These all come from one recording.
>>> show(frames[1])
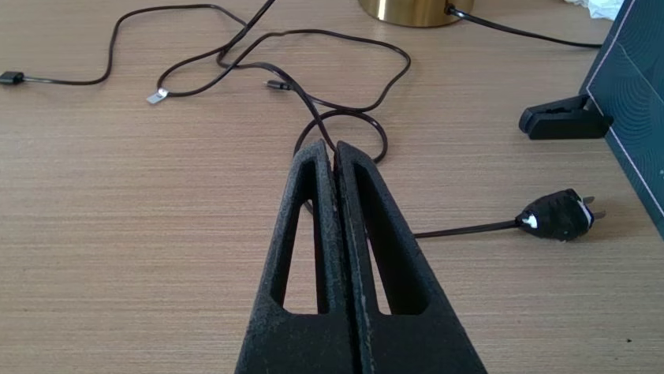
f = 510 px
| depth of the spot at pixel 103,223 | 0.339 meters. |
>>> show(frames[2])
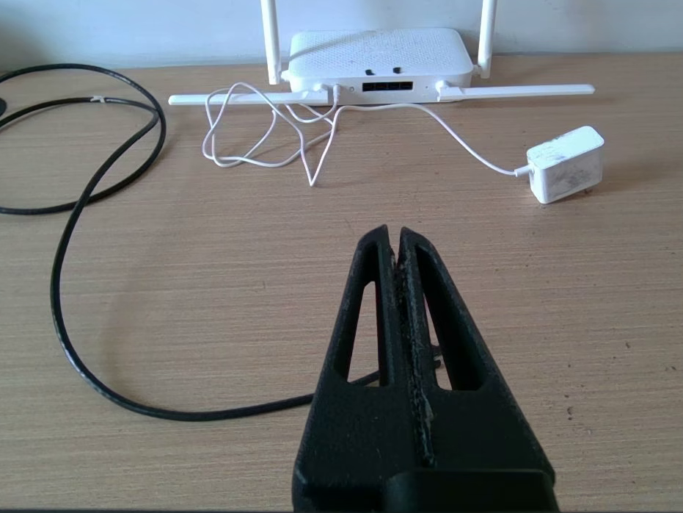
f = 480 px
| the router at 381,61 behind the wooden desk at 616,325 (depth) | 0.198 meters. |
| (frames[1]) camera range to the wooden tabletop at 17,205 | 0.346 meters. |
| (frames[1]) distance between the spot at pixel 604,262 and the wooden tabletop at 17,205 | 0.400 meters. |
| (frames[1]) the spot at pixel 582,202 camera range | 0.361 meters. |
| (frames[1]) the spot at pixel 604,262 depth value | 0.346 meters. |
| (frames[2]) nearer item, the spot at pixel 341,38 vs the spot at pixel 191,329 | The spot at pixel 191,329. |
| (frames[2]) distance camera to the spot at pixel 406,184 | 0.427 meters. |
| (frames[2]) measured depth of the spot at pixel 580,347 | 0.313 meters. |
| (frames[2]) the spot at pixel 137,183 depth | 0.439 meters. |
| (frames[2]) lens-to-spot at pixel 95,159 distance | 0.464 meters. |
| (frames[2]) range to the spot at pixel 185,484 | 0.266 meters. |
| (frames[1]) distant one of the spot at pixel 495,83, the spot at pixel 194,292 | The spot at pixel 495,83. |
